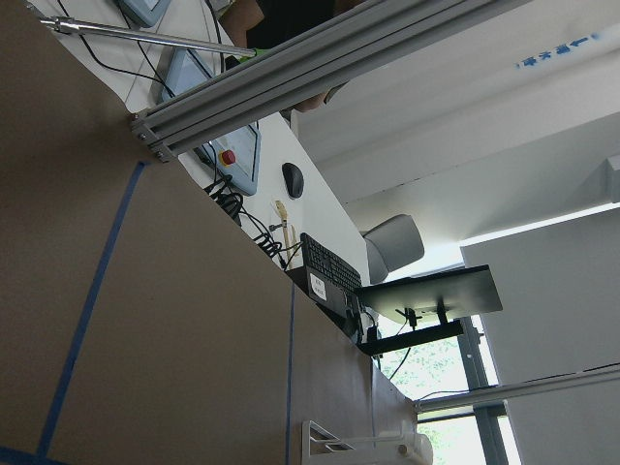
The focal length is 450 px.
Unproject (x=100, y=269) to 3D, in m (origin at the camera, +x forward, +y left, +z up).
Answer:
(0.459, 0.214, -0.035)

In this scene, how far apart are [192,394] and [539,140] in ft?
7.185

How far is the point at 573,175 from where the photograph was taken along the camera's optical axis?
2.404 metres

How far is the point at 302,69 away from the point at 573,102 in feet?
7.165

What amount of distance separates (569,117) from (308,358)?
6.520 ft

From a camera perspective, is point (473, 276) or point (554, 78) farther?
point (554, 78)

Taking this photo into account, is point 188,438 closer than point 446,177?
Yes

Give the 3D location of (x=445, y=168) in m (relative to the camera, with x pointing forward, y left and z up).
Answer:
(2.342, -0.700, 0.348)

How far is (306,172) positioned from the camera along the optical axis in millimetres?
1459

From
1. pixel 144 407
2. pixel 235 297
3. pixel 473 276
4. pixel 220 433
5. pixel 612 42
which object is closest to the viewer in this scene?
pixel 144 407

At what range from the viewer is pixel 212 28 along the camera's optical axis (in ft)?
3.683

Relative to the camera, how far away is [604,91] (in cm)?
214.4

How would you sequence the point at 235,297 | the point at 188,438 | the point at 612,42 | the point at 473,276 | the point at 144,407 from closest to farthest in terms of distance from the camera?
the point at 144,407 < the point at 188,438 < the point at 235,297 < the point at 473,276 < the point at 612,42

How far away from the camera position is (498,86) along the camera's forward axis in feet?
7.725

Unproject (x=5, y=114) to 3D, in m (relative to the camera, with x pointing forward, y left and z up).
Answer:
(0.411, 0.280, 0.110)

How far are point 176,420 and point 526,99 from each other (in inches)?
94.05

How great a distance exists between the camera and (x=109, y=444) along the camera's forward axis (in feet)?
1.348

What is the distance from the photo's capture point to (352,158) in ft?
8.665

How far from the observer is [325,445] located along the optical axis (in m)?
0.783

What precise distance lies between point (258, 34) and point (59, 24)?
3.351ft

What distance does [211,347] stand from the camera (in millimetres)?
588

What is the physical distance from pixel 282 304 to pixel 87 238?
0.408 m

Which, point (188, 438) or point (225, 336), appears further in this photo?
point (225, 336)
